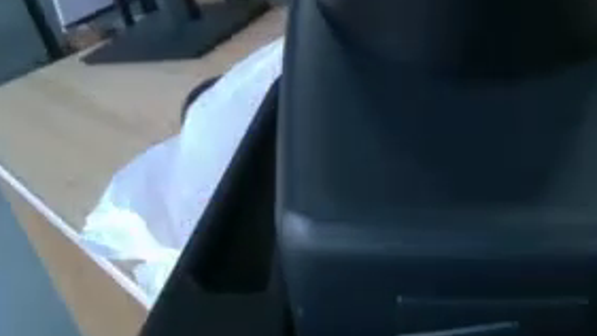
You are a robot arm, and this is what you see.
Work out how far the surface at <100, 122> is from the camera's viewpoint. Maybe 76.0 cm.
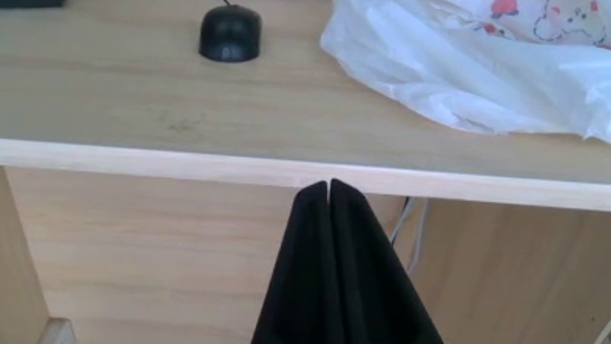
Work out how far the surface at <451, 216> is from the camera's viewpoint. Maybe 73.5 cm.
